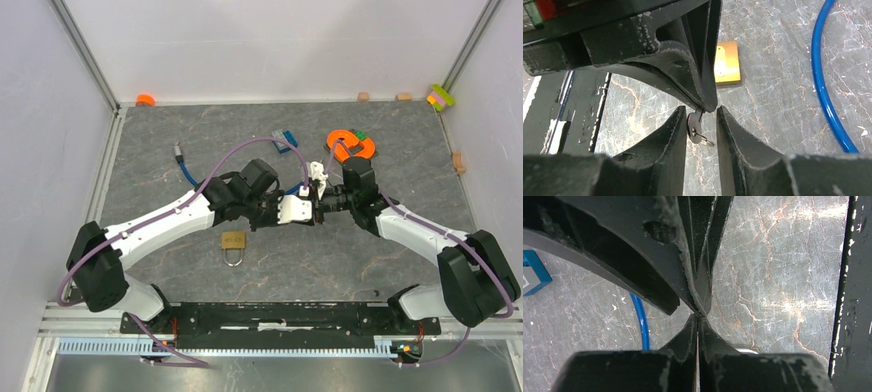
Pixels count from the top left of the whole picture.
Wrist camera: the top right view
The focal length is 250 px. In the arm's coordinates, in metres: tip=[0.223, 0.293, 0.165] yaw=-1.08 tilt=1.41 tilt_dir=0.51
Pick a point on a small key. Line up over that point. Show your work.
Small key: at (694, 128)
Spot straight below the gripper: (701, 110)
Gap right in the image ≈ -0.006 m
Gap up in the image ≈ -0.008 m
Image right, in the arm's axes = (cos(yaw), sin(yaw)) = (cos(-1.08), sin(-1.08)) = (0.471, -0.882)
Image up, in the arm's axes = (-sin(yaw), cos(yaw)) = (0.882, 0.471)
Move = gap right · image right + gap up · image up = -0.006 · (0.471, -0.882) + (-0.008) · (0.882, 0.471) = (-0.010, 0.002) m
Goal = tip + move = (0.223, 0.293) + (-0.010, 0.002) = (0.213, 0.295) m
Length of the move = √((-0.010)² + 0.002²) = 0.010 m
Lined up before moving (within 0.02 m)? 0.010 < 0.02, so yes
